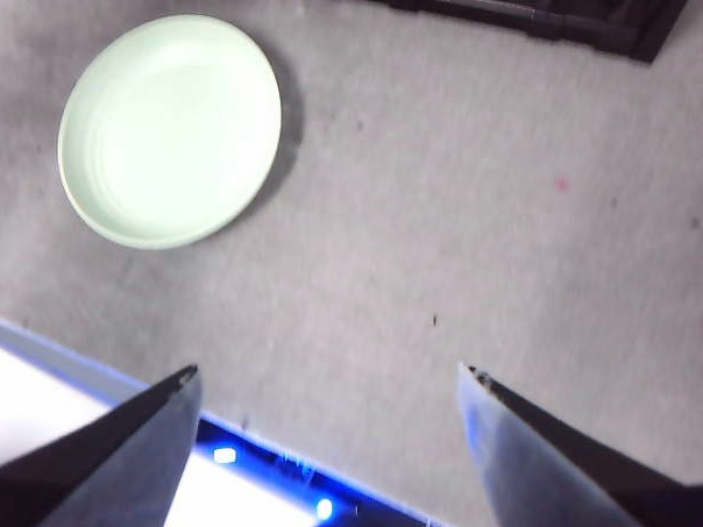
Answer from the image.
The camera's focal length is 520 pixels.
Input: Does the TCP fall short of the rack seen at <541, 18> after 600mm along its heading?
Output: No.
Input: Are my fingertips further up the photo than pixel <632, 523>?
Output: Yes.
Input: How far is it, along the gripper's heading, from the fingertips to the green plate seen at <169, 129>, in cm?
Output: 36cm ahead.
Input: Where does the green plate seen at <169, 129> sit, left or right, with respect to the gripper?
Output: Hmm, left.
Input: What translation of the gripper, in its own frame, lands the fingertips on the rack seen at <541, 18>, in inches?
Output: It's 6in right, 4in up and 12in forward in the gripper's frame.
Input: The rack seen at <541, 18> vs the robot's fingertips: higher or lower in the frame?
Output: In the frame, the rack seen at <541, 18> appears higher than the robot's fingertips.
